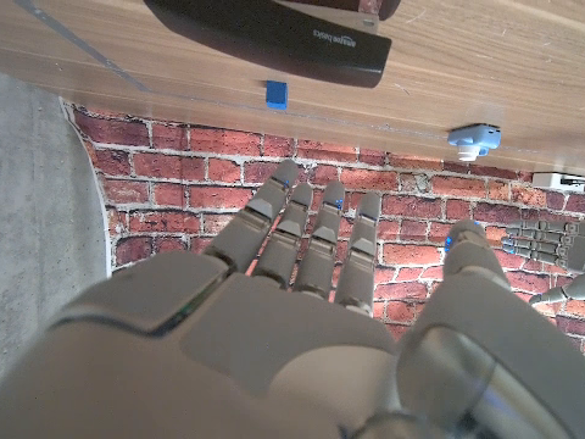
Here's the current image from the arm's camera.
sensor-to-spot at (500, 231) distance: 80.0cm
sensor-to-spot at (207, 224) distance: 81.3cm
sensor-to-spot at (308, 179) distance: 81.8cm
